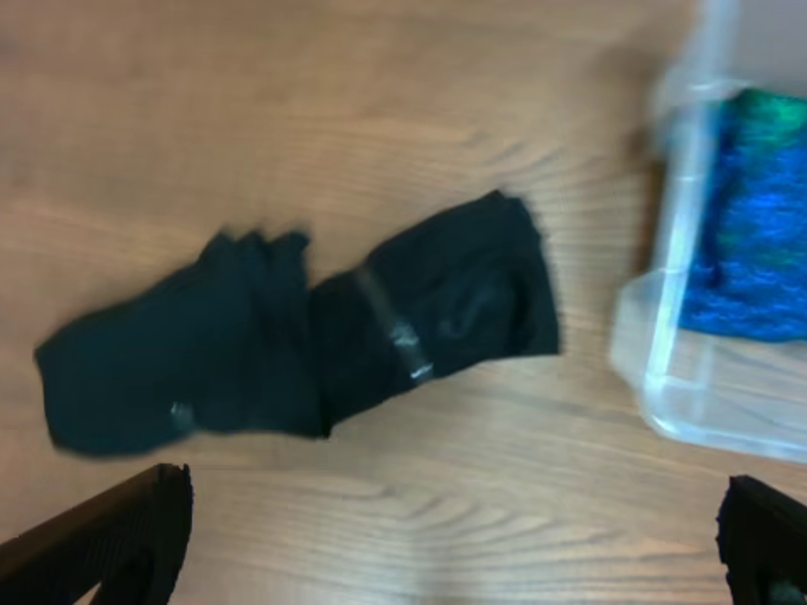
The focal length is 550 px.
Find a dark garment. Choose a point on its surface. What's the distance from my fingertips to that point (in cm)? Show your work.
Where the fingertips would meet: at (447, 497), depth ≈ 9.5 cm
Dark garment: at (235, 353), depth ≈ 38.7 cm
Forward = object depth - fingertip depth = 38.7 - 9.5 = 29.2 cm
Right of the fingertips ≈ -15.4 cm
Down from the fingertips ≈ 0.1 cm
Straight-line distance = sqrt(forward^2 + right^2 + down^2) = sqrt(29.2^2 + (-15.4)^2 + 0.1^2) = 33.0 cm
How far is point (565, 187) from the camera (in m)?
0.43
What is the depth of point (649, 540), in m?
0.42
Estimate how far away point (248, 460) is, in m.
0.43
